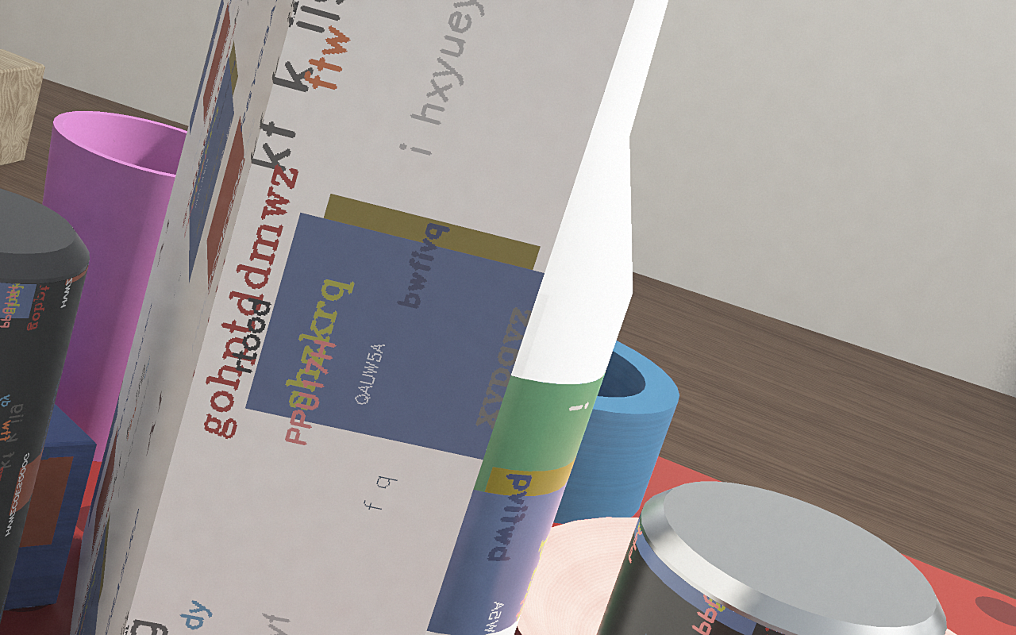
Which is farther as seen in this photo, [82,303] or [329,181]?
[82,303]

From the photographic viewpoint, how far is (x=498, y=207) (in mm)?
302

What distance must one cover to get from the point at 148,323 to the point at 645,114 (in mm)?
3576

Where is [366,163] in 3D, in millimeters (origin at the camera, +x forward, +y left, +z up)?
(296, 24, 26)

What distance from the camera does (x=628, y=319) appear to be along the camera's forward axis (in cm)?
369.2

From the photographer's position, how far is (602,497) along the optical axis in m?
0.656

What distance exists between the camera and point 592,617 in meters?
0.566

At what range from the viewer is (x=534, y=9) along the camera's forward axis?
0.291 meters

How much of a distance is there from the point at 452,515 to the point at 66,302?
0.102 meters

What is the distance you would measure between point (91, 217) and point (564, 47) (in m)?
0.290

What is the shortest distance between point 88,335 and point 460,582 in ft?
0.581

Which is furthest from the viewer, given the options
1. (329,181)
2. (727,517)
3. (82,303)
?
(82,303)

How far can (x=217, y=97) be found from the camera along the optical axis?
1.336ft

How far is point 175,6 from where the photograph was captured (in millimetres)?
4019

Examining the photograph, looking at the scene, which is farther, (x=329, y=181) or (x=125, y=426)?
(x=125, y=426)

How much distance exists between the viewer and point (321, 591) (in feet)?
1.060

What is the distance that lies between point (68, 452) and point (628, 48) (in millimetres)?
186

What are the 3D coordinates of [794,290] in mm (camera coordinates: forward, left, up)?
(4061, -674, 64)

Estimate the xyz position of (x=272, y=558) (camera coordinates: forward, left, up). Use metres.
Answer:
(0.319, 0.044, -0.045)

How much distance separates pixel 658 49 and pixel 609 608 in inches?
142.33

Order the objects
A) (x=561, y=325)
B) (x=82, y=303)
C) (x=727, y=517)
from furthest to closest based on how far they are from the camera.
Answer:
(x=82, y=303), (x=561, y=325), (x=727, y=517)

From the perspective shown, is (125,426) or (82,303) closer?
(125,426)

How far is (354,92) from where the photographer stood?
0.955 feet
